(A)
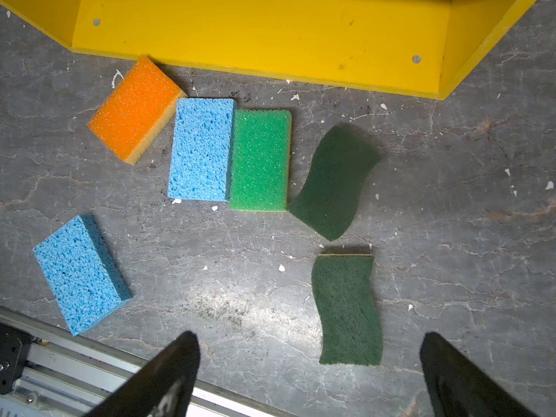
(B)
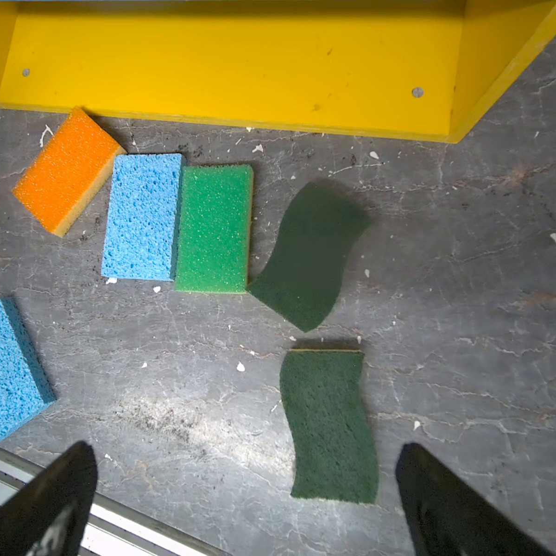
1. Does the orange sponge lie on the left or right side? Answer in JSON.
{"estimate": "left"}
